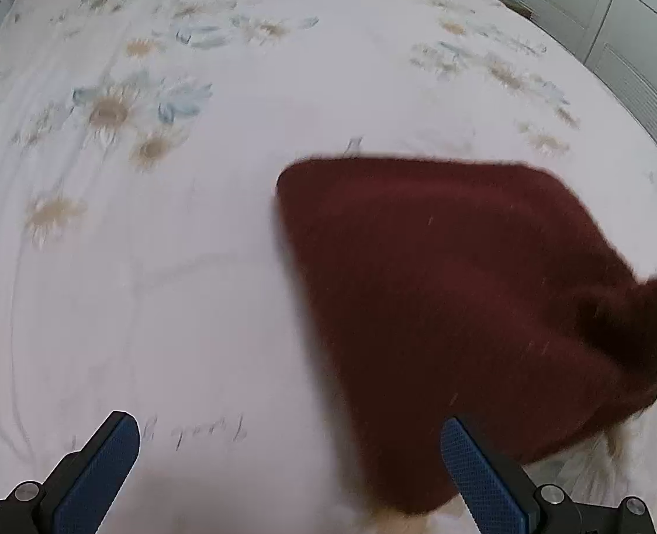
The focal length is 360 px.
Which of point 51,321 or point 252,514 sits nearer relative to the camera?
point 252,514

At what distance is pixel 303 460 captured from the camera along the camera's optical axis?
0.626ft

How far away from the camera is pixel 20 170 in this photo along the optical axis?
286 millimetres

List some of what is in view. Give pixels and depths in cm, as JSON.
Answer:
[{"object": "dark red knitted garment", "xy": [448, 302], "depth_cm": 20.8}, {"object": "floral bedspread", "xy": [166, 243], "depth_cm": 25.3}]

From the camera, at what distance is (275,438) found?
196 mm

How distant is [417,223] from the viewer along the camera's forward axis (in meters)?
0.24

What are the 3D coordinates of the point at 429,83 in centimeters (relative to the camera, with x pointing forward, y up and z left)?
(40.5, 23.6, -13.2)

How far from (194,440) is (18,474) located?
0.15 m

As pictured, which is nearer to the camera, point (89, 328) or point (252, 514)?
point (252, 514)

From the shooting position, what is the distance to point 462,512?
0.596ft

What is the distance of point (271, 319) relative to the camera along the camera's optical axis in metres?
0.23

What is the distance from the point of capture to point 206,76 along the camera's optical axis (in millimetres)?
376

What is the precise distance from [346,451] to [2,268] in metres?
0.33

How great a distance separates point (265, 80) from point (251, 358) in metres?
0.32

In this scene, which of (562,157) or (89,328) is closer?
(89,328)

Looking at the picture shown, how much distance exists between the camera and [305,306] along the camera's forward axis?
23.9 cm

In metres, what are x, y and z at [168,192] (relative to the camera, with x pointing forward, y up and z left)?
(0.276, 0.066, 0.132)

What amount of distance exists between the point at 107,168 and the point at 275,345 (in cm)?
23.8
